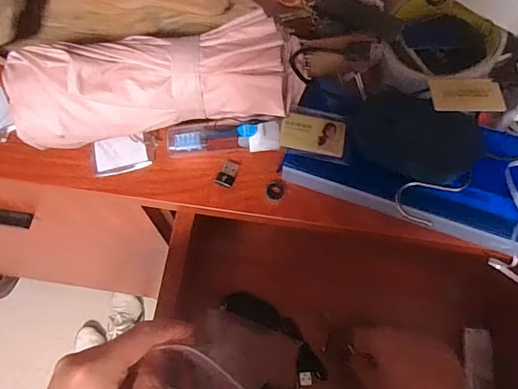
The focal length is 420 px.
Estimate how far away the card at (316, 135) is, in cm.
33.1
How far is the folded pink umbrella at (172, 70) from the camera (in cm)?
32.3
